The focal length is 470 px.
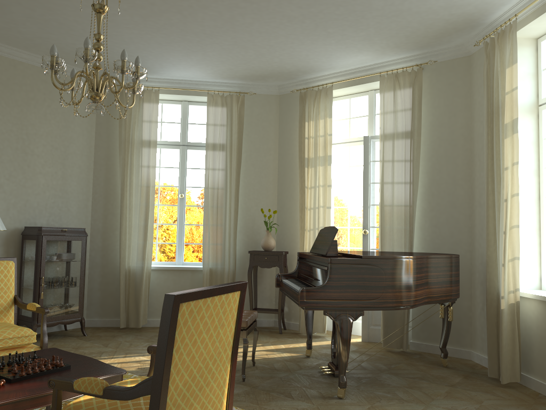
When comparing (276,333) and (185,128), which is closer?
(276,333)

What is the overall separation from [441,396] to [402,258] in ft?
4.00

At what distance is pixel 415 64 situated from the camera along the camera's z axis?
5.92 metres

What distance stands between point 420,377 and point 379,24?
11.9 feet

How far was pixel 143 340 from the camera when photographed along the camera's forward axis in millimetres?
5903

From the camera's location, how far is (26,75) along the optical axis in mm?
6109

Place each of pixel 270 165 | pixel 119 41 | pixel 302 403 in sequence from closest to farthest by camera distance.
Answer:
pixel 302 403
pixel 119 41
pixel 270 165

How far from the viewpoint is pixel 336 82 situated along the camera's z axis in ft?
21.1

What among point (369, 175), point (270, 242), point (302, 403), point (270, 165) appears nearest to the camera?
point (302, 403)

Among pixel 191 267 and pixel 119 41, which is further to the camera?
pixel 191 267

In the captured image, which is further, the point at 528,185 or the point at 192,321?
the point at 528,185

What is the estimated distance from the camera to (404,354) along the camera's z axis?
5465mm

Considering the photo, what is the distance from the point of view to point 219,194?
22.5 ft

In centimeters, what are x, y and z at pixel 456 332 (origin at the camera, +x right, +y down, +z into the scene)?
(210, 146, 542)

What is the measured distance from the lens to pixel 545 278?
4611mm

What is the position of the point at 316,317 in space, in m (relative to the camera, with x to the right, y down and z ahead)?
(0.59, 1.53, 6.43)

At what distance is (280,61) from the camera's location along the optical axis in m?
6.14

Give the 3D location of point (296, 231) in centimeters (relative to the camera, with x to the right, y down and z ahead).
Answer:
(35, 38, 688)

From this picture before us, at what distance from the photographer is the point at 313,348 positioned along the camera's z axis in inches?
224

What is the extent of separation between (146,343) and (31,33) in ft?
12.7

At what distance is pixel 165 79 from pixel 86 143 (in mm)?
1457

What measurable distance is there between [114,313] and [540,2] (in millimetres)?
6278

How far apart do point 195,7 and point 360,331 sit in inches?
179
